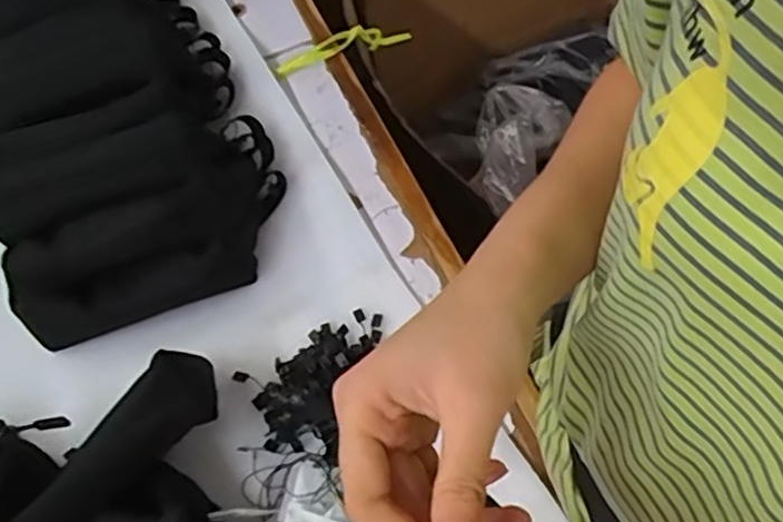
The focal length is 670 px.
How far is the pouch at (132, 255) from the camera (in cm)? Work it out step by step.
Edges: (9, 303), (259, 215)
True size ≈ 19.2 cm
Apparent size = √((259 − 9)² + (303 − 215)²) = 265 px
Distance = focal length × true size ÷ apparent size = 670 × 19.2 ÷ 265 = 48.5 cm
